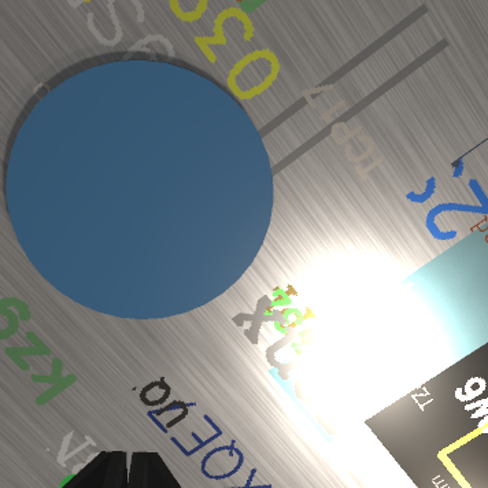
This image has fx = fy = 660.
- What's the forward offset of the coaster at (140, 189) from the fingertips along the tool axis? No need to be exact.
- About 16 centimeters, forward only.
